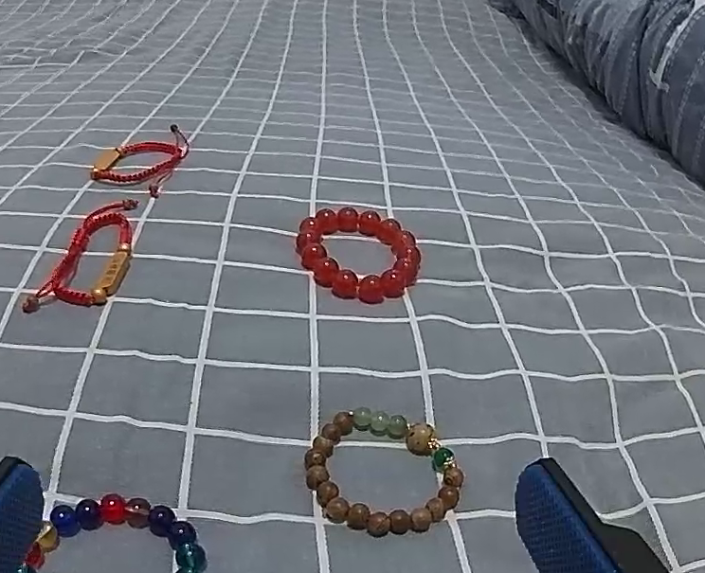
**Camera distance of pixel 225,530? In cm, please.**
18.6 centimeters

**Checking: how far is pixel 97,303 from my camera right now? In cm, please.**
26.1 centimeters

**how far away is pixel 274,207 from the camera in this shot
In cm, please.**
36.0 centimeters

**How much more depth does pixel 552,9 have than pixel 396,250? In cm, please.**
45.5 centimeters

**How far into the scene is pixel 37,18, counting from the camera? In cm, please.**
78.3 centimeters

